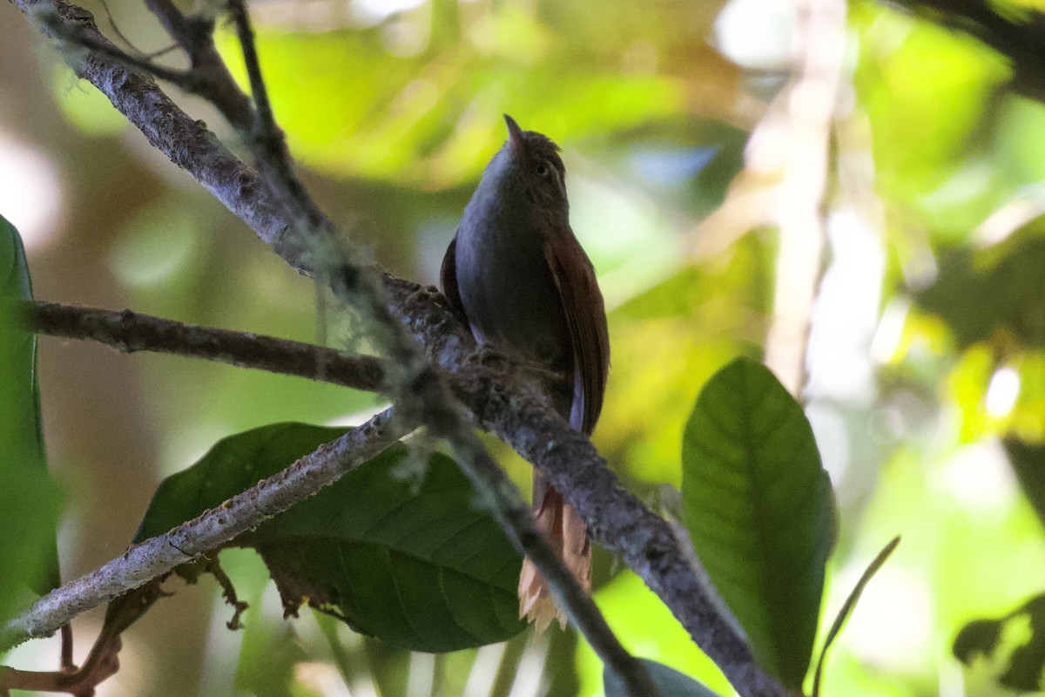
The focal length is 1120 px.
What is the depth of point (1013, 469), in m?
0.415
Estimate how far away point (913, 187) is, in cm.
44.4
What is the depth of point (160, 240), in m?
0.440
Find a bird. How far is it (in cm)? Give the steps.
Location: (536, 319)
Edges: (507, 118), (561, 624)
Size in pixels = sqrt((561 - 507)^2 + (624 - 118)^2) = 509 px
Real size ≈ 15.0 cm
Depth = focal length * real size / size in pixels = 1120 * 15.0 / 509 = 33.0 cm
